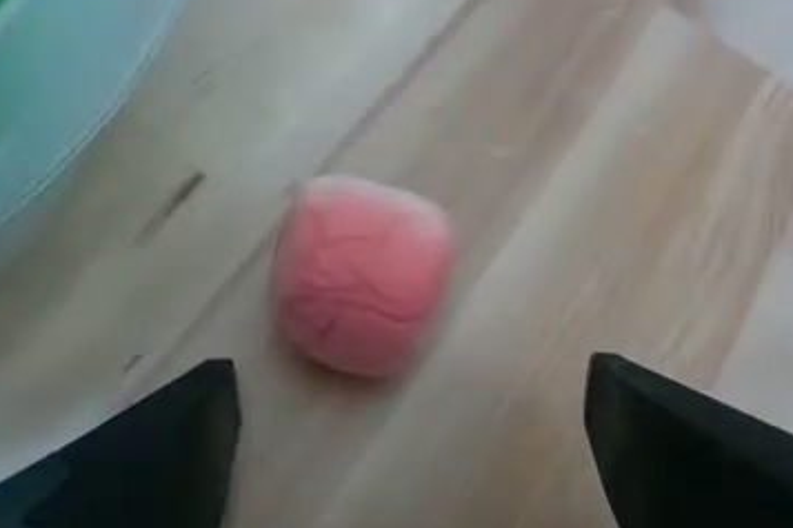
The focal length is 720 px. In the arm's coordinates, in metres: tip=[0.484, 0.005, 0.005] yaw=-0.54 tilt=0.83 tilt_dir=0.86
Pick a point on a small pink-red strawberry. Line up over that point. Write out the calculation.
Small pink-red strawberry: pixel (365, 276)
Going straight down, the gripper lands at: (393, 402)
Error right in the image: about -0.009 m
Error up in the image: about 0.012 m
Image right, in the arm's axes = (cos(yaw), sin(yaw)) = (cos(-0.54), sin(-0.54)) = (0.858, -0.514)
Image up, in the arm's axes = (-sin(yaw), cos(yaw)) = (0.514, 0.858)
Move = error right * image right + error up * image up = -0.009 * (0.858, -0.514) + 0.012 * (0.514, 0.858) = (-0.002, 0.015) m
Goal = tip + move = (0.484, 0.005) + (-0.002, 0.015) = (0.482, 0.020) m
Distance to move = sqrt((-0.002)^2 + 0.015^2) = 0.015 m
Lined up before the move (within 0.02 m)? 0.015 < 0.02, so yes
